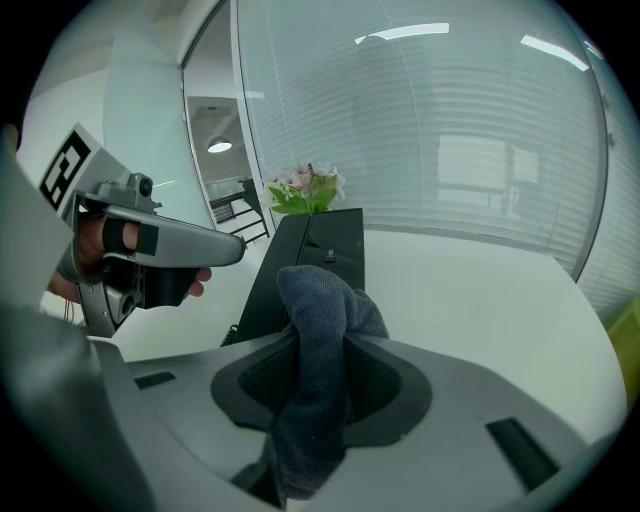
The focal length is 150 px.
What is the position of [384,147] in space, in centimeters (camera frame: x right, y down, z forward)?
(15.2, -26.0, 29.9)

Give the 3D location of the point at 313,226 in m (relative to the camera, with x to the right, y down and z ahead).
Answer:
(-0.009, -0.039, 0.195)

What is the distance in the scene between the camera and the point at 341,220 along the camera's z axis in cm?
19.0

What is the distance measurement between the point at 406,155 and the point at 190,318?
1.884 feet

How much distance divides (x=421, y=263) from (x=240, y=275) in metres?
0.381

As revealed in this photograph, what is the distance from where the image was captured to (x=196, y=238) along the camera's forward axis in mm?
88

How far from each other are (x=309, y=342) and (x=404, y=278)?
20.0 cm

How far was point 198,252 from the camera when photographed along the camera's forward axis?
9.1 cm

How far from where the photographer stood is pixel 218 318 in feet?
0.733

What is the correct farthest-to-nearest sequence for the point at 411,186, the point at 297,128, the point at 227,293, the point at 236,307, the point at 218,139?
the point at 218,139 > the point at 297,128 > the point at 411,186 > the point at 227,293 > the point at 236,307

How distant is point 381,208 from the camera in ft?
1.246

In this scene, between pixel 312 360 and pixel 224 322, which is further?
pixel 224 322

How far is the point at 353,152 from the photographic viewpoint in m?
0.344

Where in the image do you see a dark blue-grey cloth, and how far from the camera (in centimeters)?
(322, 311), 9.7 centimeters

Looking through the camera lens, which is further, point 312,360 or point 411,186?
point 411,186

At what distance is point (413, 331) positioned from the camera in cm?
15.2

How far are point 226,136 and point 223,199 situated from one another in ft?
6.549

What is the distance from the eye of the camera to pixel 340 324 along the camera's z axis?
96mm
